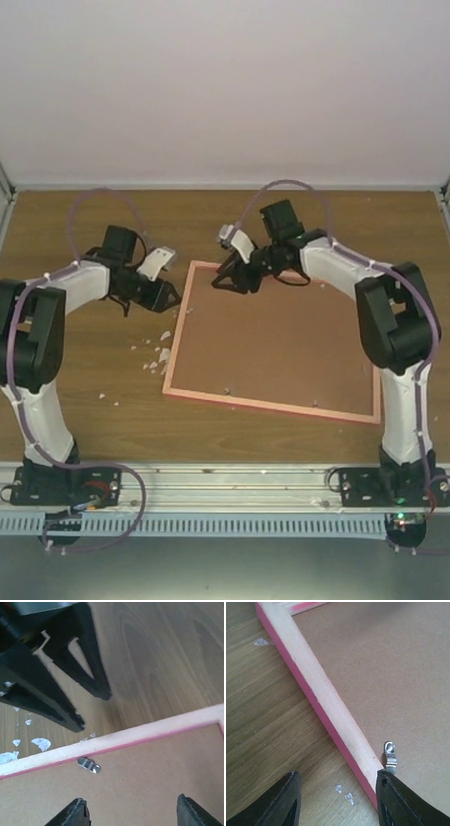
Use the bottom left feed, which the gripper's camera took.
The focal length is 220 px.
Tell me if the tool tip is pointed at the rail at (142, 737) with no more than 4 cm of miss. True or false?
True

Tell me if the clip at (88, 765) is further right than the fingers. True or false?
False

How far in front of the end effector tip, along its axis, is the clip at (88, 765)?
Approx. 10 cm

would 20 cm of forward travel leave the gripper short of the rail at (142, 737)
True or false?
False

